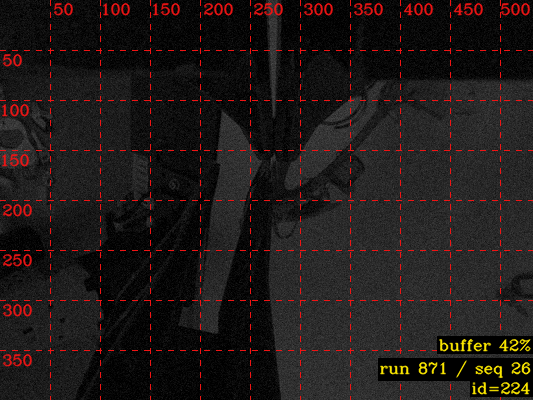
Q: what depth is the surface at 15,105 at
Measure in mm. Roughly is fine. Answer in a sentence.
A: It's about 642 mm away.
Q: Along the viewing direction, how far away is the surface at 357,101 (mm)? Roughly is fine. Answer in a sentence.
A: It's 376 mm away.
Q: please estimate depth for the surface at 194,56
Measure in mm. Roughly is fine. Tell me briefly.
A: Approximately 33 mm.
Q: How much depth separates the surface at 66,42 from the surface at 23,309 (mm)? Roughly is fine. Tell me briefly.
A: Roughly 361 mm farther from the camera.
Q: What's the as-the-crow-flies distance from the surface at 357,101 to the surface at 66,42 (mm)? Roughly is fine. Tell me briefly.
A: 366 mm or so.
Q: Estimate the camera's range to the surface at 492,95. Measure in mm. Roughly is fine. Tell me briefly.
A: Approximately 320 mm.
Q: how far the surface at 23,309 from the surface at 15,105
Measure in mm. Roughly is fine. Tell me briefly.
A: Roughly 387 mm in a straight line.
